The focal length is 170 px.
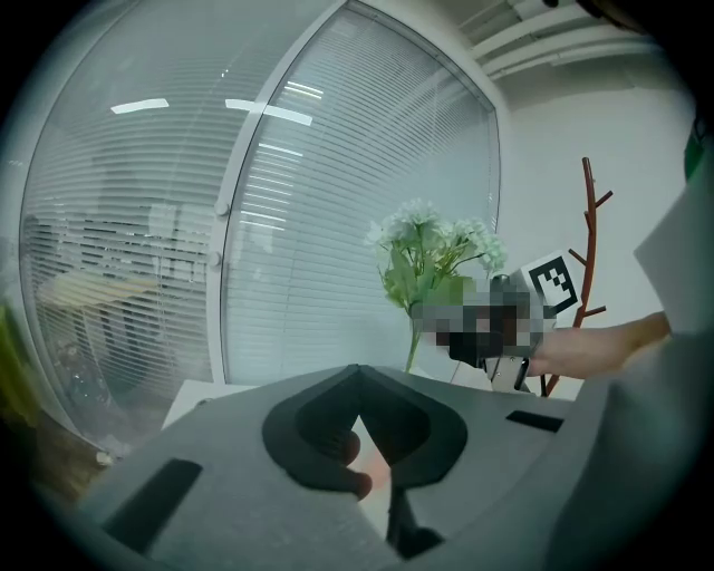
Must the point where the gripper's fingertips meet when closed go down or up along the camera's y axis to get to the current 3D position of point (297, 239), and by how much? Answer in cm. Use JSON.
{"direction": "up", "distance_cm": 16.3}

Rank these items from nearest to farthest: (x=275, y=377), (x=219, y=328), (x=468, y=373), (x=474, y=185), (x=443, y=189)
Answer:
(x=219, y=328) < (x=275, y=377) < (x=443, y=189) < (x=474, y=185) < (x=468, y=373)

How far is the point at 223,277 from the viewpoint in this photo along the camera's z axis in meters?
0.318

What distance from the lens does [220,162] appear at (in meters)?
0.258

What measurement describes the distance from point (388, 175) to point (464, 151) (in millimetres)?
476

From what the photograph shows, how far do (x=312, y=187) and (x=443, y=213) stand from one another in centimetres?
46.1

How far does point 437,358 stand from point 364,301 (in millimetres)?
524

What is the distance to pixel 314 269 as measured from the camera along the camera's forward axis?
41.2 centimetres

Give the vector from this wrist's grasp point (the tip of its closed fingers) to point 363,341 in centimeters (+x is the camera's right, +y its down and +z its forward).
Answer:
(0.8, 12.7, 40.7)

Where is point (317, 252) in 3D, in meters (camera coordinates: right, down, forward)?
(-0.101, -0.081, 0.406)

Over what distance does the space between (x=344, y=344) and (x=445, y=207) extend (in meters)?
0.595

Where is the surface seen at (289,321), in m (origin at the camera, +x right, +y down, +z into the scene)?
(-0.177, 0.095, 0.411)

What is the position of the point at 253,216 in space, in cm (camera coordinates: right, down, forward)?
(-23.4, -15.4, 32.7)

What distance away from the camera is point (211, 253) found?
0.287m

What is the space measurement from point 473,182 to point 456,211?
215mm

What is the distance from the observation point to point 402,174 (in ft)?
1.482

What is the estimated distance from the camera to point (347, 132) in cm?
36.0

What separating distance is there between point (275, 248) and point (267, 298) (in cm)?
12.2

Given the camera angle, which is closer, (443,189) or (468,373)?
(443,189)

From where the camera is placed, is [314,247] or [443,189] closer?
[314,247]

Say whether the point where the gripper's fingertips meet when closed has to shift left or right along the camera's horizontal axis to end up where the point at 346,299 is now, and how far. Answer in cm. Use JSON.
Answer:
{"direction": "left", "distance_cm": 4.1}

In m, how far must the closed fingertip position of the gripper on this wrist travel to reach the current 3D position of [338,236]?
0.361

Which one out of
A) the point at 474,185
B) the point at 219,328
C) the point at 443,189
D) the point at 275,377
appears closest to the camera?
the point at 219,328

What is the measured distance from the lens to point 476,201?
629 mm

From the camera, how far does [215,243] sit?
28.8 centimetres

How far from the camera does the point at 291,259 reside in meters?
0.383

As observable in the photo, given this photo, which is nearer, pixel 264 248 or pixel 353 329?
pixel 264 248
